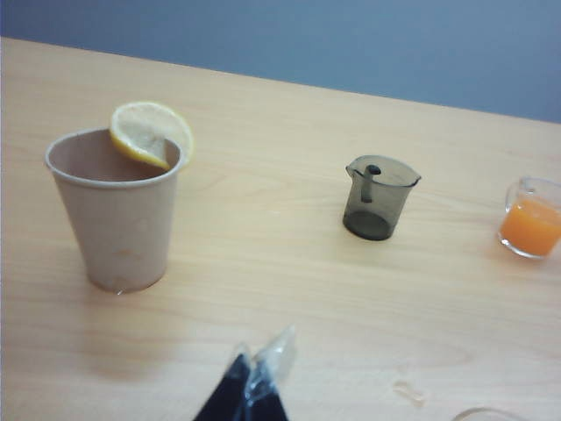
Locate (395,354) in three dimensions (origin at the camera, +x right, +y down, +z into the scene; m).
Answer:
(0.071, 0.095, 0.265)

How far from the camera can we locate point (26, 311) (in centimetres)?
24.8

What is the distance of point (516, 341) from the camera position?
29.1 centimetres

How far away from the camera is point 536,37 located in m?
0.679

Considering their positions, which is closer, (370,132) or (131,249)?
(131,249)

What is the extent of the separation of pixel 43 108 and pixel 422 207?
0.456 meters

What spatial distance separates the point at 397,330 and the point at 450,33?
23.06 inches

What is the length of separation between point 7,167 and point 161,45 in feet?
1.309

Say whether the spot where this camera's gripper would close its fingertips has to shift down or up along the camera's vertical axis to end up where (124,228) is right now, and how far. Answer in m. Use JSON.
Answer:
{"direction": "up", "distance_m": 0.028}

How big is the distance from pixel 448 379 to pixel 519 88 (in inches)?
26.00

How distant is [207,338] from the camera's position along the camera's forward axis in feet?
0.827

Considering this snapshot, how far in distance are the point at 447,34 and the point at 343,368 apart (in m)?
0.630

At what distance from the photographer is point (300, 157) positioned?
48.2 centimetres

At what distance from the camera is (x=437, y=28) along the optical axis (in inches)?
26.47

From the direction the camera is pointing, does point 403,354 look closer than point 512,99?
Yes

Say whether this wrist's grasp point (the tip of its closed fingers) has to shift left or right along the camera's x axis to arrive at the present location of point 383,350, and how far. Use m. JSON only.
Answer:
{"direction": "right", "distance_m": 0.073}

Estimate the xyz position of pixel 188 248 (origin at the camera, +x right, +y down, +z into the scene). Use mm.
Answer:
(-79, 30, 318)

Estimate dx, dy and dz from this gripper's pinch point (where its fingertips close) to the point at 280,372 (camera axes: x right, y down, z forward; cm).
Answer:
(0.5, 6.0, 14.8)

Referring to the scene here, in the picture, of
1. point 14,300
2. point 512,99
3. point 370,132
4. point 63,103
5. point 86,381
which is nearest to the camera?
point 86,381

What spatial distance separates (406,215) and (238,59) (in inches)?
17.49

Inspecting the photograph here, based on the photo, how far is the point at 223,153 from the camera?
0.458 m

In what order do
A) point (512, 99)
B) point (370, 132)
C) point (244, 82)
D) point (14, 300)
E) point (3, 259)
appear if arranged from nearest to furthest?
point (14, 300)
point (3, 259)
point (370, 132)
point (244, 82)
point (512, 99)

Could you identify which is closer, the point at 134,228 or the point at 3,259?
the point at 134,228

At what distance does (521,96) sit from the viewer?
0.738 metres

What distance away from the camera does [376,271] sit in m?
0.331

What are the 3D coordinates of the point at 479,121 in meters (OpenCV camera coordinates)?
(0.336, -0.158, 0.700)

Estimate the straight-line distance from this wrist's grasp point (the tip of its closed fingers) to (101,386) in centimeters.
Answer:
16.4
